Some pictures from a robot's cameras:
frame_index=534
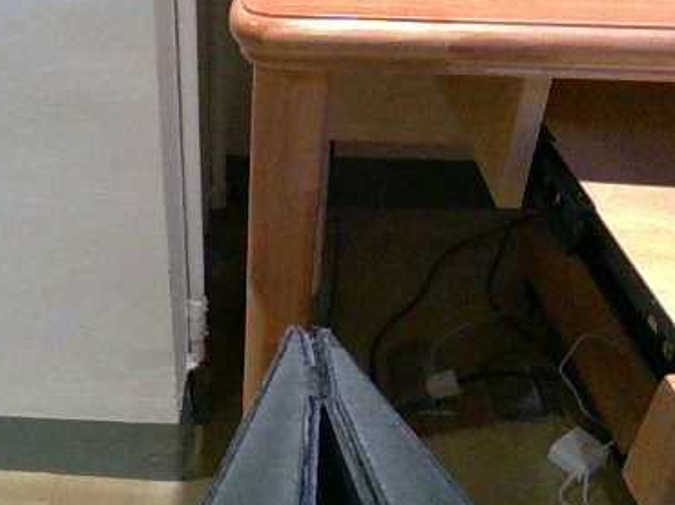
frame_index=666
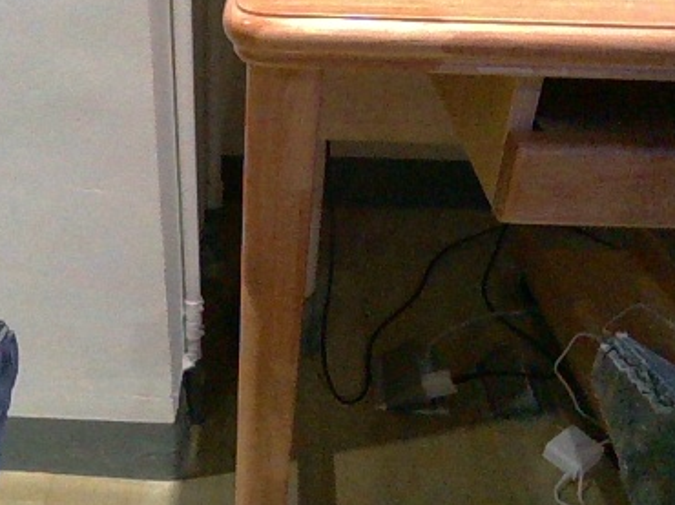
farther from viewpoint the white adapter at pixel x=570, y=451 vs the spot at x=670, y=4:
The white adapter at pixel x=570, y=451.
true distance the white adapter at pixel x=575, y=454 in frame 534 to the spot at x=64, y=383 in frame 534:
0.693 metres.
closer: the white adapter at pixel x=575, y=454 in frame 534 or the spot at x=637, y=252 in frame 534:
The spot at x=637, y=252 in frame 534.
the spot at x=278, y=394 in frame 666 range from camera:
0.495 metres.
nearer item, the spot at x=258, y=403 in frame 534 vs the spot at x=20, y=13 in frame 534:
The spot at x=258, y=403 in frame 534.
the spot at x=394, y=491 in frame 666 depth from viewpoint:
1.013 metres.
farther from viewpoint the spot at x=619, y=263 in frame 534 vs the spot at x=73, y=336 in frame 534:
The spot at x=73, y=336 in frame 534.
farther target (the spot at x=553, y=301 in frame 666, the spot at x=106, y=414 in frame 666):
The spot at x=553, y=301 in frame 666.
